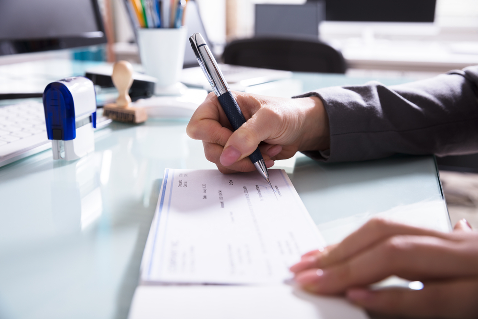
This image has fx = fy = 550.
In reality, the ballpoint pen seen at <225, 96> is 1.1 centimeters wide.
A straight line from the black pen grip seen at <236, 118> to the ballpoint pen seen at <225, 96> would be 2.0 centimeters long.
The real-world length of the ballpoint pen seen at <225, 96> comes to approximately 14.2 centimeters.
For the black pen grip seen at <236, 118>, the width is 1.2 centimeters.
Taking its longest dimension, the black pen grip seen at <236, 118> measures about 5.9 centimeters.
